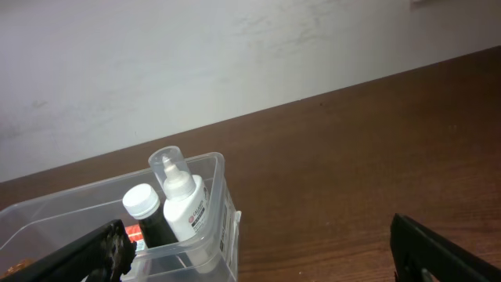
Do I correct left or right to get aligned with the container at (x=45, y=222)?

left

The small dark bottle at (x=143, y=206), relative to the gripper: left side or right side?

left

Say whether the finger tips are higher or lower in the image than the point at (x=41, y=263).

higher

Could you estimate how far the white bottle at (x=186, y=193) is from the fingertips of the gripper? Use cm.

~15.7 centimeters

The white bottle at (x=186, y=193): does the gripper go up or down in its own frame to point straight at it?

down

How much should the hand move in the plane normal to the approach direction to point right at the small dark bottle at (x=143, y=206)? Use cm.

left 10.2 centimeters, down 8.9 centimeters

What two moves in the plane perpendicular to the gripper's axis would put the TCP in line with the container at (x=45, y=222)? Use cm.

left 29.7 centimeters, down 19.0 centimeters

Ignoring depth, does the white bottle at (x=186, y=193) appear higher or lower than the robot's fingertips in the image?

higher

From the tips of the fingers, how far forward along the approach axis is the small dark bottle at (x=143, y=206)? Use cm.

~12.4 centimeters

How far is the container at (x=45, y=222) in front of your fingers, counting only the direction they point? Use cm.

~21.0 centimeters

